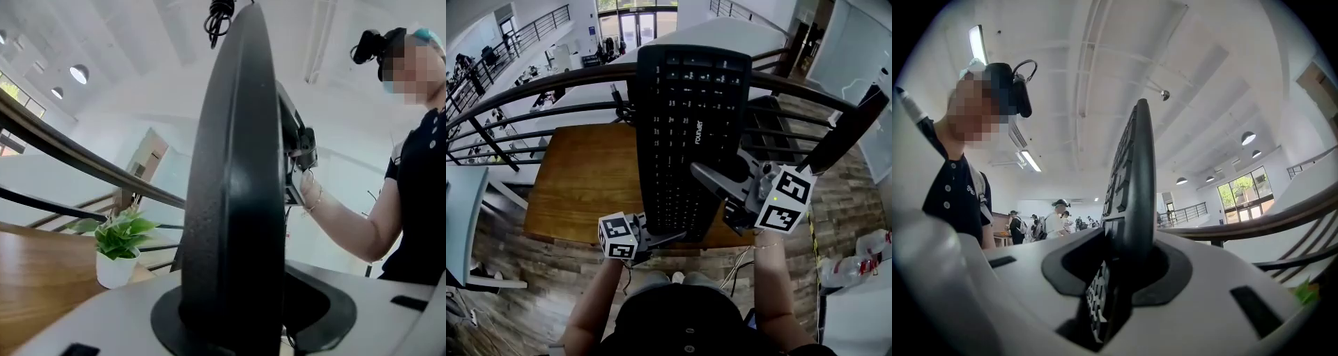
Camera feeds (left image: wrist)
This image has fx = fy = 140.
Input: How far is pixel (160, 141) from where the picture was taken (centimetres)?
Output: Close to 392.1cm.
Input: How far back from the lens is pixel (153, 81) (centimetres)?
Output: Roughly 288.6cm from the viewpoint.
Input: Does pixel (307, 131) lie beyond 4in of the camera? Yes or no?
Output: Yes.
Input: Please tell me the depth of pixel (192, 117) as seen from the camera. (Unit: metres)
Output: Approximately 2.202m.
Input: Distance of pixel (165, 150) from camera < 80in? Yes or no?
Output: No.
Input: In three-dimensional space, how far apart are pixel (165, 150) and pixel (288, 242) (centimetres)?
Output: My estimate is 394.4cm.
